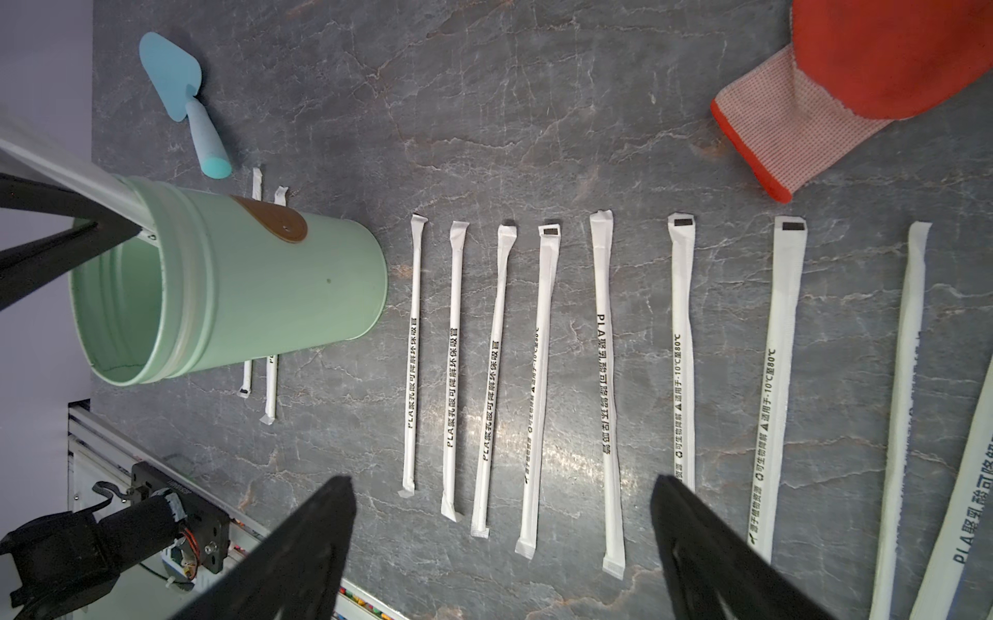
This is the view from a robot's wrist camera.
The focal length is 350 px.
If we only count the gripper's forward direction, how far is the red glove at <877, 59> from the fingertips?
=> 14.4cm
How should I move — left/right, up/down — so the gripper aims at the red glove at <877, 59>?
=> right by 18.7cm, up by 11.2cm
